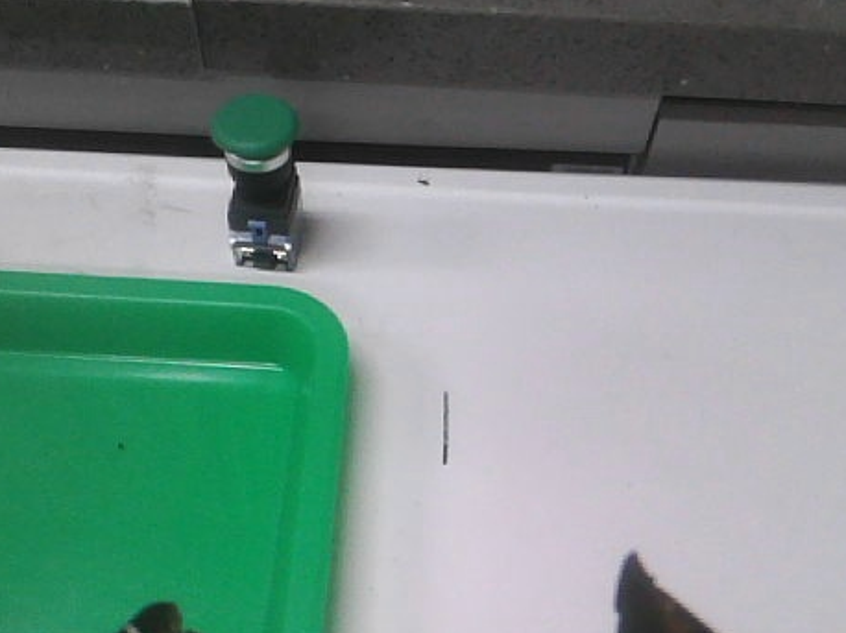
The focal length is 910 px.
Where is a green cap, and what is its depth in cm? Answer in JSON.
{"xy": [255, 126], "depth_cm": 38.8}
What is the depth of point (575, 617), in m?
0.345
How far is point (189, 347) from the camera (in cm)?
40.2
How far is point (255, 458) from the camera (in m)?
0.379
